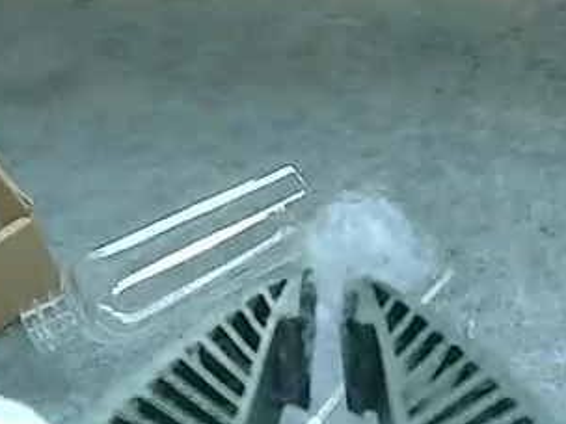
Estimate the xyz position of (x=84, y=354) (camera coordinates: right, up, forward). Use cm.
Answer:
(-7.2, -5.2, 32.7)

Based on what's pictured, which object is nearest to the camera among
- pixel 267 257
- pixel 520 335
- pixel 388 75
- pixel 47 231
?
pixel 520 335

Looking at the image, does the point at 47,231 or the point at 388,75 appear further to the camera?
the point at 388,75

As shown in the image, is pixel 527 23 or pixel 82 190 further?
pixel 527 23

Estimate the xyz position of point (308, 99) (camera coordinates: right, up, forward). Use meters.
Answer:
(0.012, 0.056, 0.417)

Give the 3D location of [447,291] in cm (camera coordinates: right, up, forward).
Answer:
(6.2, -3.0, 31.7)

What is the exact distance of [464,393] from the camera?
0.327 feet

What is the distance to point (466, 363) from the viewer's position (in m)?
0.105

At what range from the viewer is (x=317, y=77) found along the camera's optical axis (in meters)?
0.428

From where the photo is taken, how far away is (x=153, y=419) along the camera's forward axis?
0.329 feet

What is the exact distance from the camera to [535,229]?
33.2cm

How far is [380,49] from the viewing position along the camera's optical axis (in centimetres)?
43.7

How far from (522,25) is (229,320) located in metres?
0.360

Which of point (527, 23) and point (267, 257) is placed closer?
point (267, 257)

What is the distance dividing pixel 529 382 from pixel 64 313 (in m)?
0.179

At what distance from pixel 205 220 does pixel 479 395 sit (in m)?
0.274

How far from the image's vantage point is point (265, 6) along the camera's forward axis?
48.6 cm

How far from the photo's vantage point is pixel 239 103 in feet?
1.388

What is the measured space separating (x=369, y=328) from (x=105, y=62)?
15.04 inches

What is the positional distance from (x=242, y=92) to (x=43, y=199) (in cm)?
10.8

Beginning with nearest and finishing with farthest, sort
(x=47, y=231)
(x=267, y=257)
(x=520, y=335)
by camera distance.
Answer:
(x=520, y=335) < (x=267, y=257) < (x=47, y=231)

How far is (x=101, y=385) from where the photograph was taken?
0.316m

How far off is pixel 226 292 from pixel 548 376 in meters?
0.126
